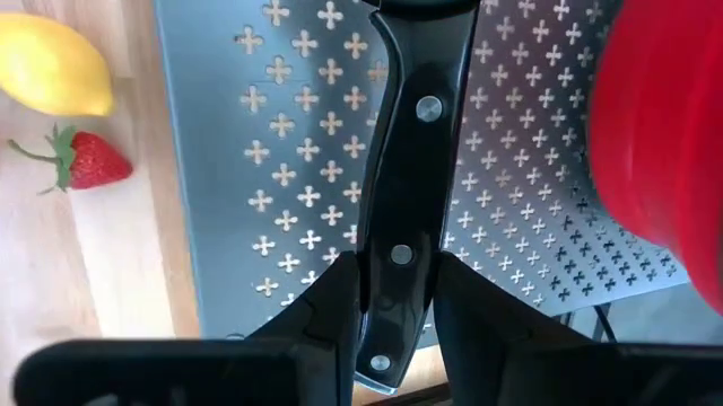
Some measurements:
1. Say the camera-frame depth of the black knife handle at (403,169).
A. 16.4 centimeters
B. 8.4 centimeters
B
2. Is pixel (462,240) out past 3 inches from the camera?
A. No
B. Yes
B
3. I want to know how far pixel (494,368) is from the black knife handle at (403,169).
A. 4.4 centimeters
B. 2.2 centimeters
A
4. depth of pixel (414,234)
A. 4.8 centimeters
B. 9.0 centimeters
B
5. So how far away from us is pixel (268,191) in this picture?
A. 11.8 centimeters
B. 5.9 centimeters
A
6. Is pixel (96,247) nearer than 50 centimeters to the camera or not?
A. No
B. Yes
B
